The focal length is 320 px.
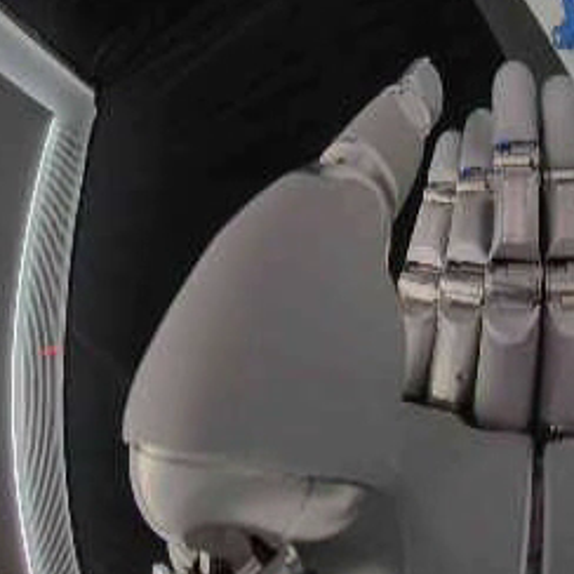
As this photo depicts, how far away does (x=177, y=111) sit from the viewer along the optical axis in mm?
1219

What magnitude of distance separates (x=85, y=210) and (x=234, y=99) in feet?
2.853

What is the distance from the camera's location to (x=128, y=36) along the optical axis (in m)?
1.420

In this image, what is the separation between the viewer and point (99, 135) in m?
1.468

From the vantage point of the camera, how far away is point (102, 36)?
1370 millimetres

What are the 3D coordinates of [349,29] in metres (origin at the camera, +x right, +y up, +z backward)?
(0.186, 0.695, -0.912)

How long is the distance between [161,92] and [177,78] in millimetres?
99

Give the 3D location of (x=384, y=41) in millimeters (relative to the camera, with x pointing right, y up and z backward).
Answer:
(280, 600, -814)

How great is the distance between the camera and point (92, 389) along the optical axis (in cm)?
116.6

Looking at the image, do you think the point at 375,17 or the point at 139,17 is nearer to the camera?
the point at 375,17

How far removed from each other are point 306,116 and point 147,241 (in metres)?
0.690

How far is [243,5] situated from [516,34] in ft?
4.122

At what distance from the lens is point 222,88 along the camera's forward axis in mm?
1126

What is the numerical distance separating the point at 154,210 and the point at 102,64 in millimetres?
983

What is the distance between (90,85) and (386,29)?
1627 mm

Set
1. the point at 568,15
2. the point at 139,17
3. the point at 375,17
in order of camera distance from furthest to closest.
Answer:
the point at 139,17 > the point at 375,17 > the point at 568,15

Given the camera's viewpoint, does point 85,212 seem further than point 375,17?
Yes

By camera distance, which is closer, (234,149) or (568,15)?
(568,15)

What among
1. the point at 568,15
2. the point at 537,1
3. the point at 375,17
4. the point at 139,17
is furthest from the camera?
the point at 139,17

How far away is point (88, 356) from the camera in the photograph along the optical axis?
1.206 m

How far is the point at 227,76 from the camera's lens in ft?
3.696

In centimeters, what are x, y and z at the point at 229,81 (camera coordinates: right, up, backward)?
(-24.5, 61.5, -111.7)

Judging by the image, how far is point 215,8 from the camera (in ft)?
4.126
